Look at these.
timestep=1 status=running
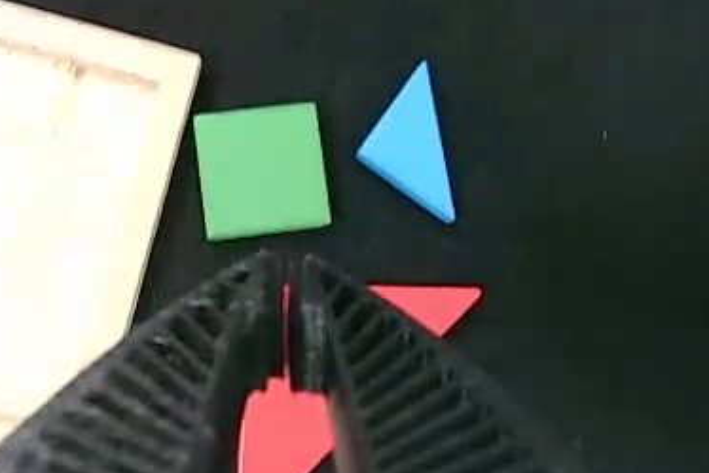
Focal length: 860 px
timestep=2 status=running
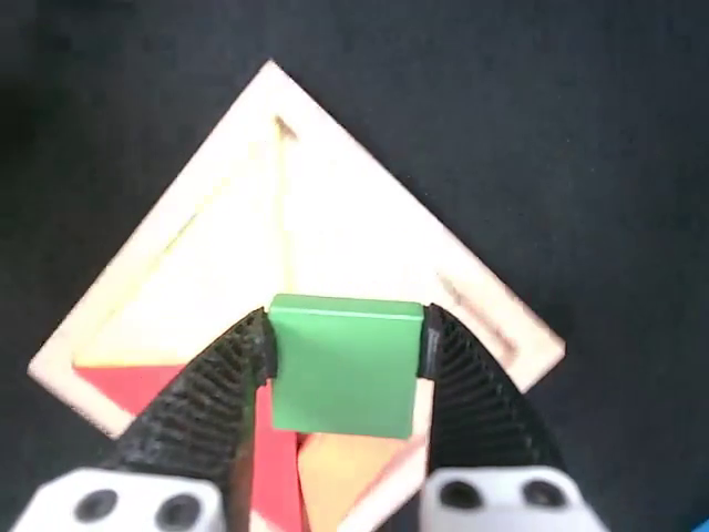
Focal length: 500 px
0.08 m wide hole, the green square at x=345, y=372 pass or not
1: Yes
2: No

1

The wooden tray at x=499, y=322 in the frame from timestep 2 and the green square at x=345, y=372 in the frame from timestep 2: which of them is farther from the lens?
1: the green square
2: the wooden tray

2

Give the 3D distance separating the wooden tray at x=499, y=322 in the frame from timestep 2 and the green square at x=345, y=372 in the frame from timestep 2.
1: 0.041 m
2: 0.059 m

2

